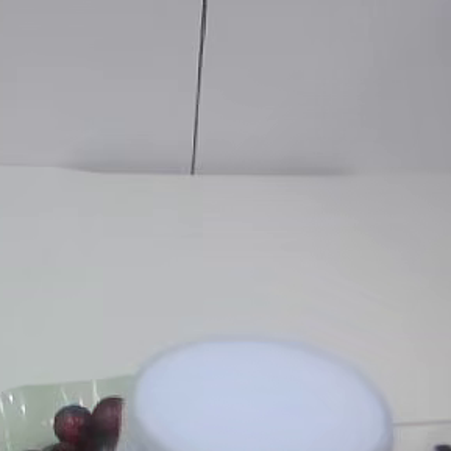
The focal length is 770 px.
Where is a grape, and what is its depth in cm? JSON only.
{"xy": [72, 420], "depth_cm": 34.0}
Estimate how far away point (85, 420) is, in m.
0.34
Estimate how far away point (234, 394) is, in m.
0.11
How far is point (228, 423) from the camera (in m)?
0.10
